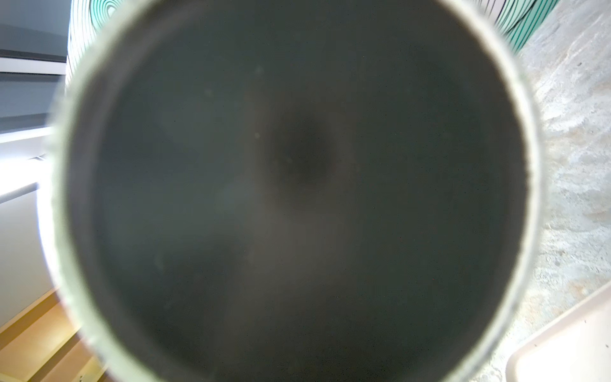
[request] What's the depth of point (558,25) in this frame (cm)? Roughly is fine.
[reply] About 41 centimeters.
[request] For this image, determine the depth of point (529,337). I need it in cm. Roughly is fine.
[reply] Point (529,337) sits about 24 centimeters away.
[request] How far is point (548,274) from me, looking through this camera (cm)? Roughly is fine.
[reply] Close to 26 centimeters.
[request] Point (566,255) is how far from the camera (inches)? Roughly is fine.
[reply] It's 10 inches away.
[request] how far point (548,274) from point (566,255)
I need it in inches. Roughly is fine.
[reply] Roughly 1 inch.
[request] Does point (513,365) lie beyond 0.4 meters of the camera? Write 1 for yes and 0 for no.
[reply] 0
